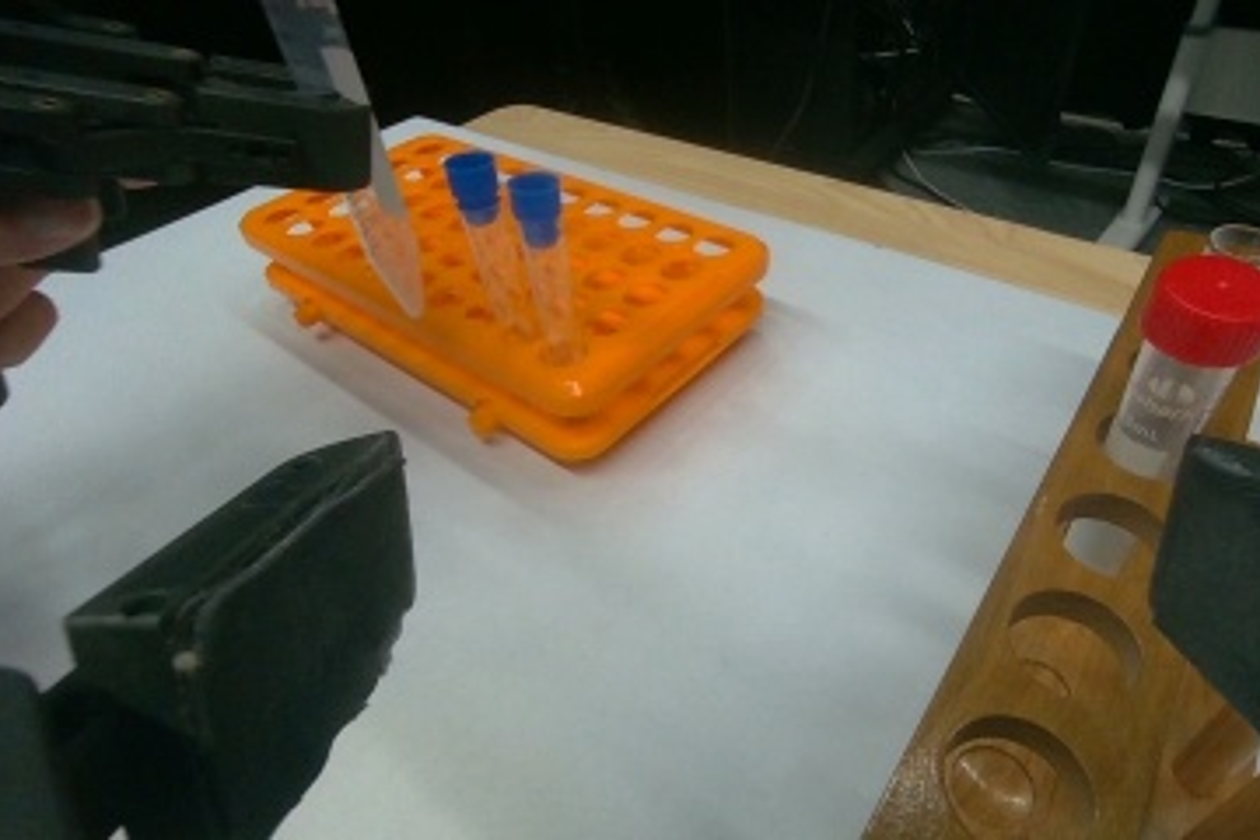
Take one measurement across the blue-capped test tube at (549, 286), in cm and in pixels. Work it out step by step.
Actual size ≈ 6.5 cm
Edges: (531, 172), (562, 362)
Apparent size = √((562 - 531)² + (362 - 172)²) = 193 px
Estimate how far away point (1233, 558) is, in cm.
7.3
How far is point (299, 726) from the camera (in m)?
0.066
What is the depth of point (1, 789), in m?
0.044
